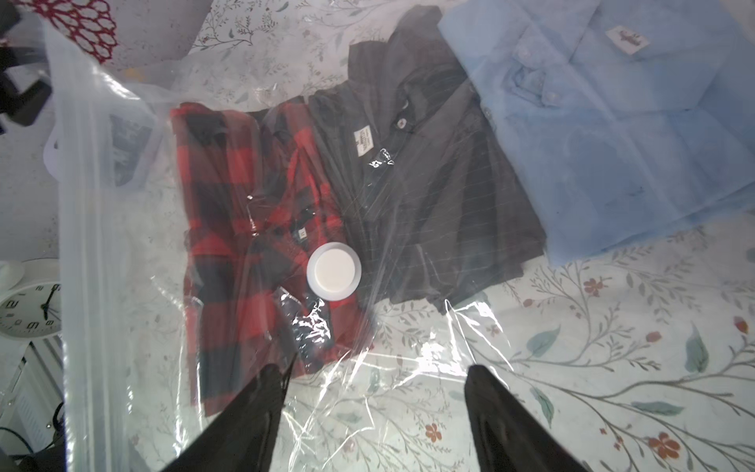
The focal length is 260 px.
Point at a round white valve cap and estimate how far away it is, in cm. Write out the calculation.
Pixel: (334, 270)
Endpoints: (306, 271), (361, 271)
Span in pixels = 361 − 306 = 55 px
Real span ≈ 5.3 cm
Depth = focal length × real span ÷ span in pixels = 260 × 5.3 ÷ 55 = 25.1 cm
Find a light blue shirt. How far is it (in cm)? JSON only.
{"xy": [613, 142], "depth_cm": 23.6}
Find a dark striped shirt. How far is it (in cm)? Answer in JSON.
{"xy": [441, 196], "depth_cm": 27.1}
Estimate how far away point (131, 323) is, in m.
0.424
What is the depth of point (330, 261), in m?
0.257
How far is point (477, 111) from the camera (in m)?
0.277
